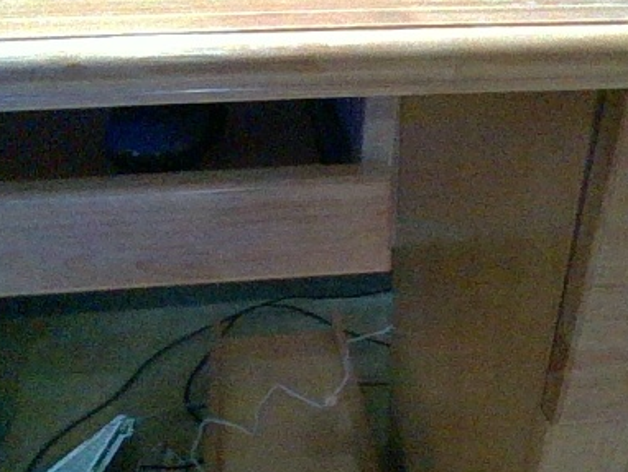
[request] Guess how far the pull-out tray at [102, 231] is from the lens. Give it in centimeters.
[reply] about 29.6 centimeters
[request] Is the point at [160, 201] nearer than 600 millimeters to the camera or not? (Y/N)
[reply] Y
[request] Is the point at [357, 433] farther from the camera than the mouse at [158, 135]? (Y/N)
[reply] Y
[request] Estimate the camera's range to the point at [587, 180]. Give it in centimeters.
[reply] about 32.3 centimeters
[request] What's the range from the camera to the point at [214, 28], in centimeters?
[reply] about 27.7 centimeters
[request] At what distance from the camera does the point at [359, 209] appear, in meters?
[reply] about 0.303 meters
